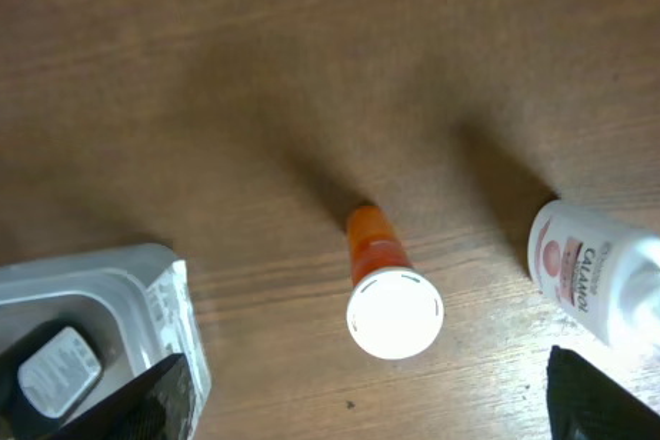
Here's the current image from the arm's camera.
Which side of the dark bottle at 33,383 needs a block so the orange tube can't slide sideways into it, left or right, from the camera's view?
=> Right.
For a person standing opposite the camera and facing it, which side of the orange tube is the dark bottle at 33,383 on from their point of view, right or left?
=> Right.
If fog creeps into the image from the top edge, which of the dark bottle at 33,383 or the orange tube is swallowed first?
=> The orange tube.
